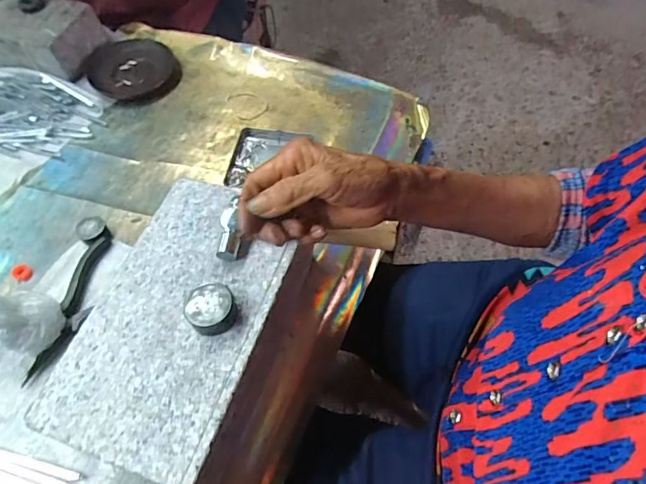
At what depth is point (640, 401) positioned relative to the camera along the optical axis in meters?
0.205

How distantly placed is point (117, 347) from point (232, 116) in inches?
13.98

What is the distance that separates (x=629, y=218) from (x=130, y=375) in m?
0.368

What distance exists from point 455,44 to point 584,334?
1446 mm

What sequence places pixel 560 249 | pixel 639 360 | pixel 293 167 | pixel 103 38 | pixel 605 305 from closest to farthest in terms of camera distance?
pixel 639 360
pixel 605 305
pixel 293 167
pixel 560 249
pixel 103 38

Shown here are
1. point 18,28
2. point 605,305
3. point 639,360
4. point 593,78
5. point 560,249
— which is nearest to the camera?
point 639,360

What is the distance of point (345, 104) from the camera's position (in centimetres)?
60.0

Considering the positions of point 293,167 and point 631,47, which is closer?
point 293,167

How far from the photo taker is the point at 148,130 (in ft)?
1.967

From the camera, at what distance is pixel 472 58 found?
4.772 ft

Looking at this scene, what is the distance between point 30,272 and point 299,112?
369 millimetres

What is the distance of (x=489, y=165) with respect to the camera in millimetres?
1239

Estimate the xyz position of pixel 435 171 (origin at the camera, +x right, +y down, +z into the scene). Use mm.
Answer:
(84, -53, 339)

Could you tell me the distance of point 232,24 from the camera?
965mm

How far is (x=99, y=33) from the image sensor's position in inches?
27.89

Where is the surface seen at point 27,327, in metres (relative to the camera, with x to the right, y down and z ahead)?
(-0.267, 0.078, 0.409)

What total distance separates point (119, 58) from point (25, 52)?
122 millimetres

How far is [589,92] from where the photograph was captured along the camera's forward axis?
138.0 cm

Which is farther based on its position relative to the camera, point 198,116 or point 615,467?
point 198,116

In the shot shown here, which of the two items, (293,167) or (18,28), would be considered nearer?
(293,167)

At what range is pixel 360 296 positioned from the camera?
507mm

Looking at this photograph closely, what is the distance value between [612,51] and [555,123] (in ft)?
1.397

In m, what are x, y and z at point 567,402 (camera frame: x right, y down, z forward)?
(0.134, 0.088, 0.247)
